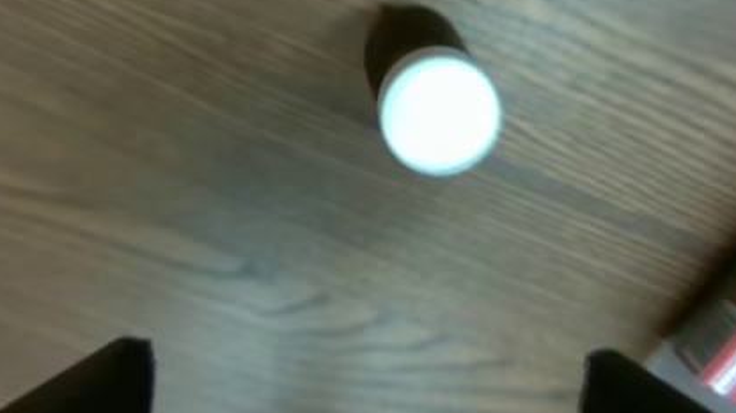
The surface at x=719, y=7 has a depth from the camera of 0.23 m.
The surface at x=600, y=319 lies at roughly 0.28 m from the camera.
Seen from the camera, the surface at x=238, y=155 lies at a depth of 0.26 m.
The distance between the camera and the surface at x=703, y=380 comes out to 0.25 m.
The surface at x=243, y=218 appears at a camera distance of 0.27 m.
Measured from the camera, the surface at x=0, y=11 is 0.24 m away.
